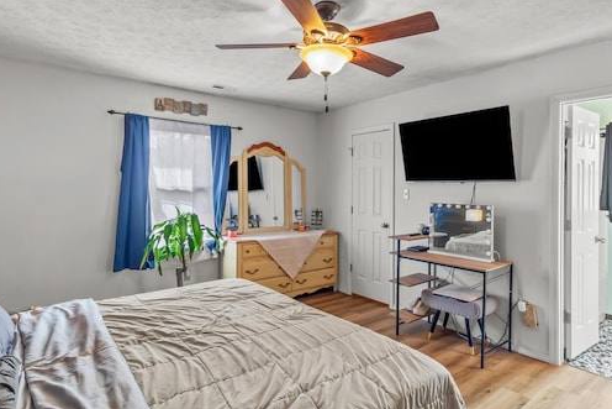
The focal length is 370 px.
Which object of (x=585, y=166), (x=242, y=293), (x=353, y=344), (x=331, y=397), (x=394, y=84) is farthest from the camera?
(x=394, y=84)

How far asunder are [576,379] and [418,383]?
6.74 feet

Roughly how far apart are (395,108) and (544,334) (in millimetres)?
2574

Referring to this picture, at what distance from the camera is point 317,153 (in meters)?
5.22

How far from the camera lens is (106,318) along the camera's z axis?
207 cm

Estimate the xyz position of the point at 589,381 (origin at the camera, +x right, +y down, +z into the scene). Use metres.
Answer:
(2.05, 1.27, 2.76)

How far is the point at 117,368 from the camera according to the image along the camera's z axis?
1.43m

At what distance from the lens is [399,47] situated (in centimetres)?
274

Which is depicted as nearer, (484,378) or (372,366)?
(372,366)

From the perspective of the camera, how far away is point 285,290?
443cm

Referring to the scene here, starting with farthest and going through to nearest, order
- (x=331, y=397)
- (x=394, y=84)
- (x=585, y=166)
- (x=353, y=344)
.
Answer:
(x=394, y=84), (x=585, y=166), (x=353, y=344), (x=331, y=397)

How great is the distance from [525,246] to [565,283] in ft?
1.29

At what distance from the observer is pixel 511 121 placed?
125 inches

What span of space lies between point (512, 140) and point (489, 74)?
65 centimetres

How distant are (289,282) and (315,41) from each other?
3.08m

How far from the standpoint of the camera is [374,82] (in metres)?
3.64

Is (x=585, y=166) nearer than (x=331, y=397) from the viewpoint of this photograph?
No

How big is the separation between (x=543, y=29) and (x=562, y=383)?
8.15 feet

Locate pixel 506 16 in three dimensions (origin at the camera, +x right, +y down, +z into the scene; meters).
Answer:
(1.26, -1.18, 2.24)

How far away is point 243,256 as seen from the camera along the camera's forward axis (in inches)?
160

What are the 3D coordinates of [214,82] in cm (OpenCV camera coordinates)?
(-94, -125, 364)

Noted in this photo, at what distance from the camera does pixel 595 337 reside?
3.36m
